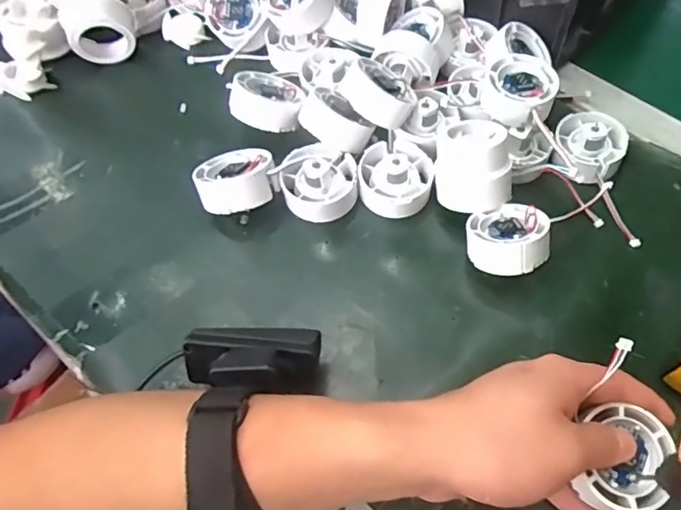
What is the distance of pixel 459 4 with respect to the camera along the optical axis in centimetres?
45.7

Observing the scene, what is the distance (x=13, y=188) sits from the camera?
0.433m

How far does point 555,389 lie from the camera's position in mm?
238

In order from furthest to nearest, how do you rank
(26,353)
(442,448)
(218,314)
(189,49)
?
(26,353) > (189,49) > (218,314) > (442,448)

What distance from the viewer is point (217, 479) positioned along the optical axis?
245 mm

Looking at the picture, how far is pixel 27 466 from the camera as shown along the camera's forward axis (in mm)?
266

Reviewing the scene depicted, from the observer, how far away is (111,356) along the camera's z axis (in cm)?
36.2

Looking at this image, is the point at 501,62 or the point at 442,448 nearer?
the point at 442,448

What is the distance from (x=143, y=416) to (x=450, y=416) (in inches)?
5.67

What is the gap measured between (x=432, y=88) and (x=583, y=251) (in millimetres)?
173

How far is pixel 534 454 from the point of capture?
22.3 cm

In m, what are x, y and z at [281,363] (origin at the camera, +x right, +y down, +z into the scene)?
(-0.029, 0.057, 0.288)

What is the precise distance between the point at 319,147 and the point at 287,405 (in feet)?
0.673

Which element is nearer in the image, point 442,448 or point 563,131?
point 442,448

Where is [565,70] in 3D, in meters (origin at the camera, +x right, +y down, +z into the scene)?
(0.203, -0.166, 0.461)

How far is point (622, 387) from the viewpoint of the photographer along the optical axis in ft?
0.858

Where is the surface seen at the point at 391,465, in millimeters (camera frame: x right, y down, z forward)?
(23, 92, 232)

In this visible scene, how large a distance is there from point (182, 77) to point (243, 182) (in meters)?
0.222

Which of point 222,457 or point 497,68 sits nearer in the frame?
point 222,457

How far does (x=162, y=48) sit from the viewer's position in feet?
1.687

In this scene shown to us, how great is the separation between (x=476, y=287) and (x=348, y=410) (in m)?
0.148

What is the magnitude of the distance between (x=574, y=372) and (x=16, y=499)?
0.262 meters

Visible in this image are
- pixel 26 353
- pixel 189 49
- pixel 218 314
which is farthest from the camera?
pixel 26 353
